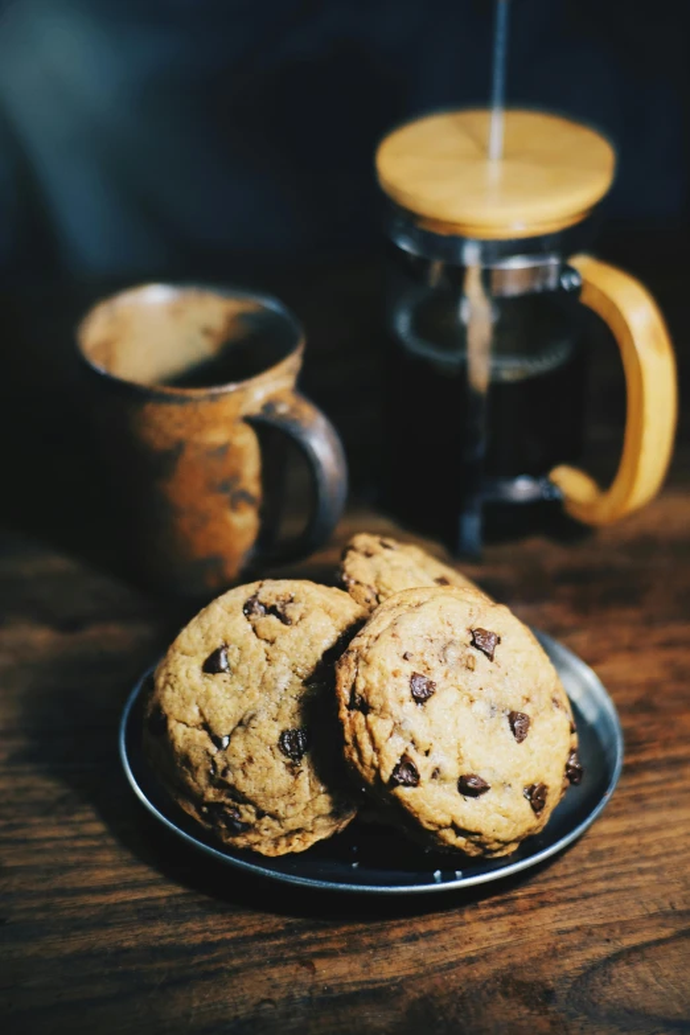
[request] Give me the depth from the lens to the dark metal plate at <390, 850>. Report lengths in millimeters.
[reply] Approximately 537 mm.
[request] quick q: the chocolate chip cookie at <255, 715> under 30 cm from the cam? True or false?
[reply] False.
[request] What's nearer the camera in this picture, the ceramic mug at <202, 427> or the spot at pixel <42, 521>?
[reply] The ceramic mug at <202, 427>.
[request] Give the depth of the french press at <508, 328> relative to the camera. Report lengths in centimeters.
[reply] Approximately 69.9 cm.
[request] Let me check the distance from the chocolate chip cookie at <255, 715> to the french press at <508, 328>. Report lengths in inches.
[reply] Approximately 9.5 in.
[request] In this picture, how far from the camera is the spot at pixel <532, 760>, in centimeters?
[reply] Approximately 53.1 cm.
